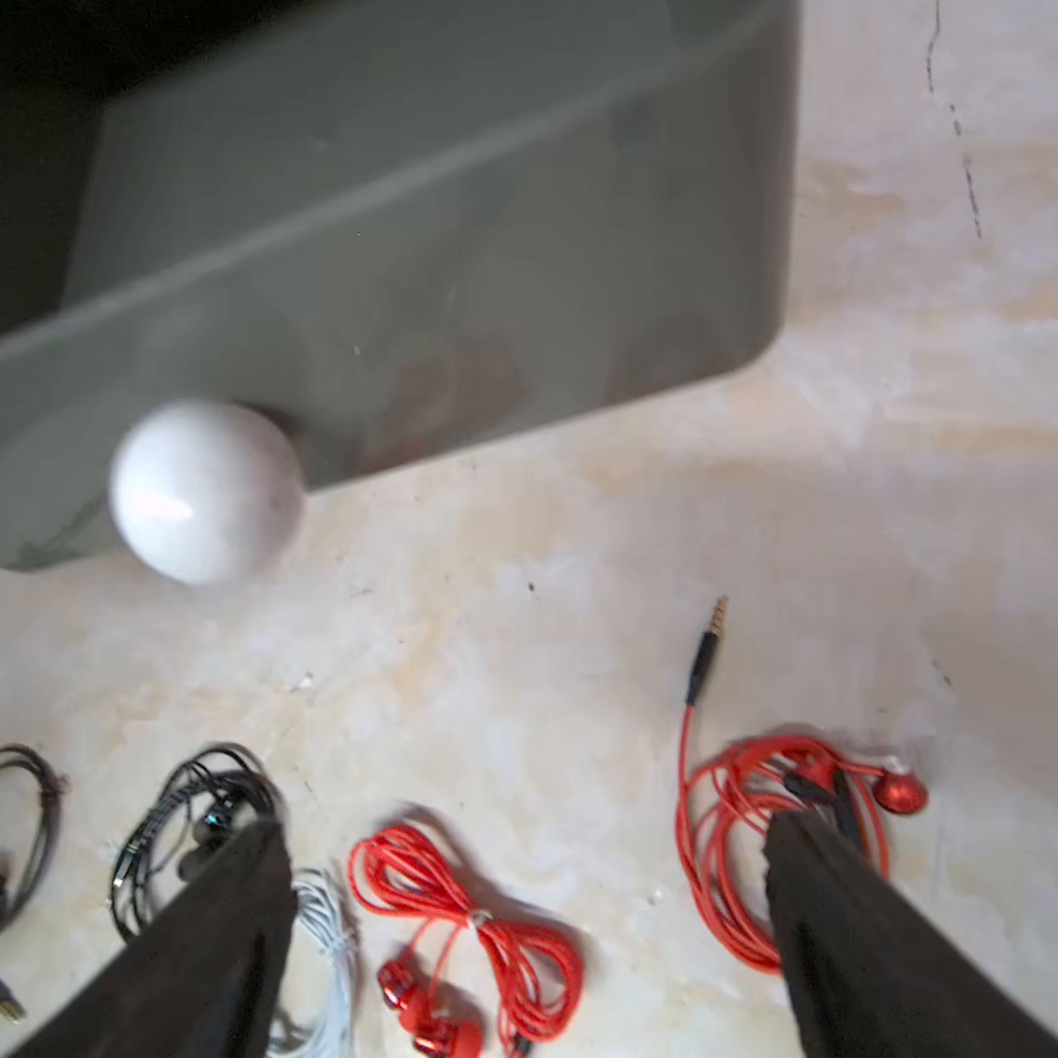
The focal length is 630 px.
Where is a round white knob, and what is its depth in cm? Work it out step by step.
Pixel: (203, 485)
Opposite edges: (197, 583), (216, 403)
Span in the image = √((216 − 197)² + (583 − 403)²) = 181 px
True span ≈ 2.7 cm
Depth = focal length × true span ÷ span in the image = 630 × 2.7 ÷ 181 = 9.4 cm
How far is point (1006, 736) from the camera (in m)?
0.201
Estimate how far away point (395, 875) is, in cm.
24.7
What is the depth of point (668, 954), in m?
0.210
